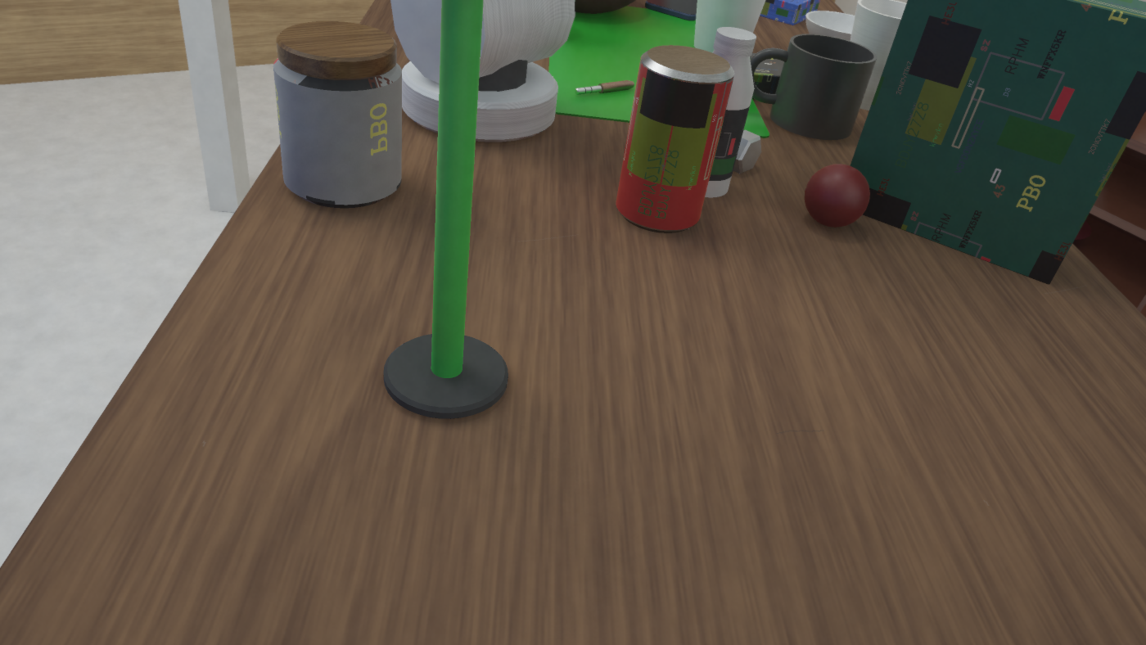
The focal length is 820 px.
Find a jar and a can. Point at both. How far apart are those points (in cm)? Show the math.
Jar: at (339, 113), depth ~ 54.2 cm
Can: at (673, 137), depth ~ 57.0 cm
Offset across the image ~ 22.3 cm
Depth offset = 57.0 - 54.2 = 2.8 cm
Straight-line distance = sqrt(offset across the image**2 + depth offset**2) = sqrt(22.3**2 + 2.8**2) = 22.5 cm
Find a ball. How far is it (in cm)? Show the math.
Position in the image: (836, 196)
Edge pixels: (805, 195), (869, 195)
Apparent span = 869 - 805 = 64 px
Real span ~ 4.8 cm
Depth = focal length * real span / apparent span = 820 * 4.8 / 64 = 61.5 cm
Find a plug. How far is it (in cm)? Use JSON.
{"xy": [606, 87], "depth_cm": 83.0}
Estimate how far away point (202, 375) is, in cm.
43.3
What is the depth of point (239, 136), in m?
2.11
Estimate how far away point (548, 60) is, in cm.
90.0
